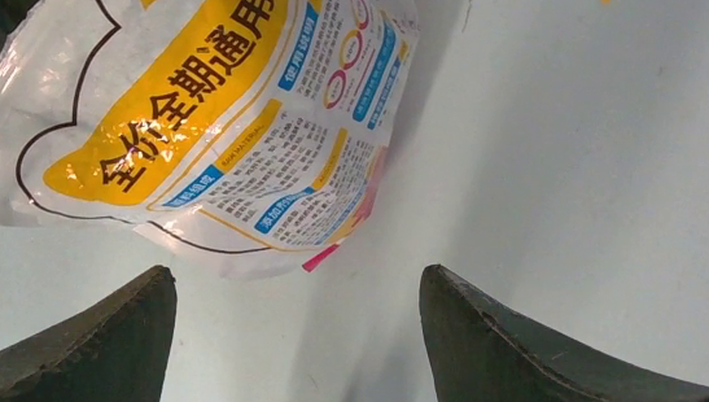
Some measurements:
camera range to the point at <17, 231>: 48.6 cm
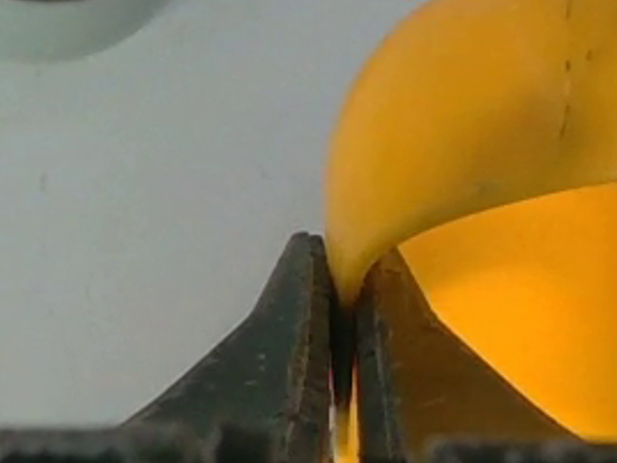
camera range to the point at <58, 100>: 47.0 cm
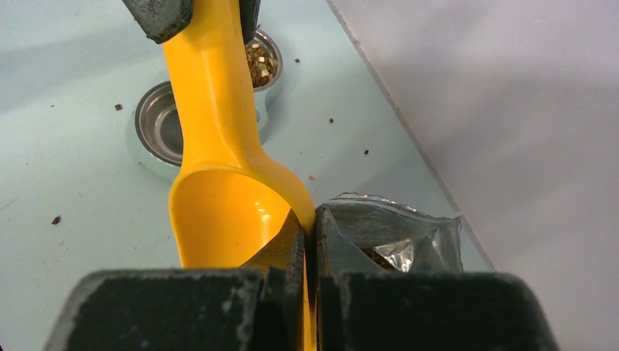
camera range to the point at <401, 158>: 65.0 cm
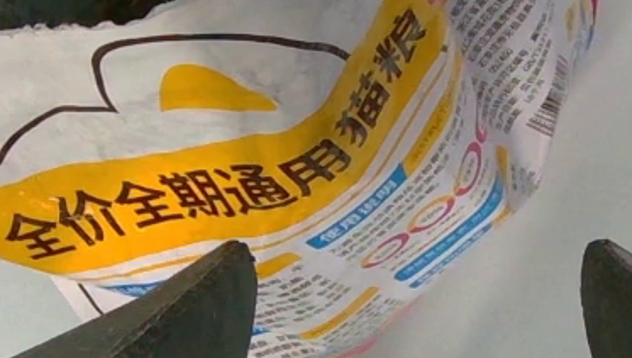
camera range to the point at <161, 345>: 10.1 cm
